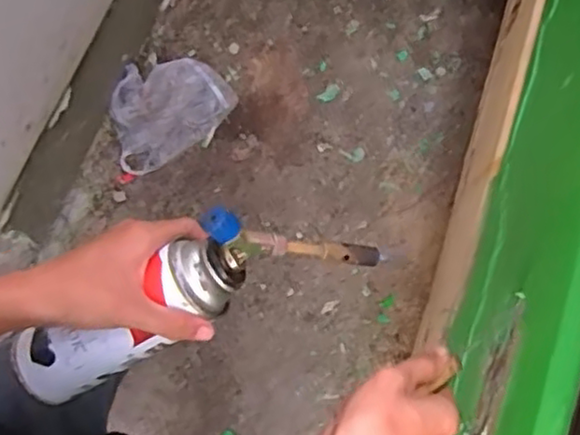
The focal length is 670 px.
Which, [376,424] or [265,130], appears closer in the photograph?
[376,424]

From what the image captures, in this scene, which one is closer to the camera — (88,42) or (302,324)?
(88,42)

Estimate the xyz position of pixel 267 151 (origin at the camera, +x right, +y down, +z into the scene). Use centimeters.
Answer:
(-4.7, -13.9, 142.4)

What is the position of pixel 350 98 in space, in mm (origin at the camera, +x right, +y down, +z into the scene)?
(130, -255, 1441)

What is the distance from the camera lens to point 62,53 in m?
1.09

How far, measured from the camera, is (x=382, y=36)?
4.821 feet

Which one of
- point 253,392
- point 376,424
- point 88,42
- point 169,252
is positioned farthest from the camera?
point 253,392

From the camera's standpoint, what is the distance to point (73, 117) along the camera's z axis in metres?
1.22

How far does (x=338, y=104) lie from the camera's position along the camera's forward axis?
1.44 meters

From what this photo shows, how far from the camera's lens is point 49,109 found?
3.687 feet

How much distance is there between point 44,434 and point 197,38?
107.2 centimetres

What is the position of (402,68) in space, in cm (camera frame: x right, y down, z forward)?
(24.3, -32.3, 145.6)

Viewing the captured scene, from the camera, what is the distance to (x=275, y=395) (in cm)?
132.2

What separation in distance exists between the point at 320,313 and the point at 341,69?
0.53 m

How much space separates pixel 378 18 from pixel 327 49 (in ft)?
0.45

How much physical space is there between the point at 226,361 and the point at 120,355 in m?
0.86

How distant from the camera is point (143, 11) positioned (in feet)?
4.50

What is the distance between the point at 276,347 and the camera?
52.58 inches

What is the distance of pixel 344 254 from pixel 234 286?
8.8 cm

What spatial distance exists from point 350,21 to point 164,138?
1.578 ft

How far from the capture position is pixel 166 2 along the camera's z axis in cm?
143.9

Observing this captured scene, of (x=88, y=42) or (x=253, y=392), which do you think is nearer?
(x=88, y=42)

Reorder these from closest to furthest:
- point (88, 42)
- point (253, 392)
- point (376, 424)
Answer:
1. point (376, 424)
2. point (88, 42)
3. point (253, 392)
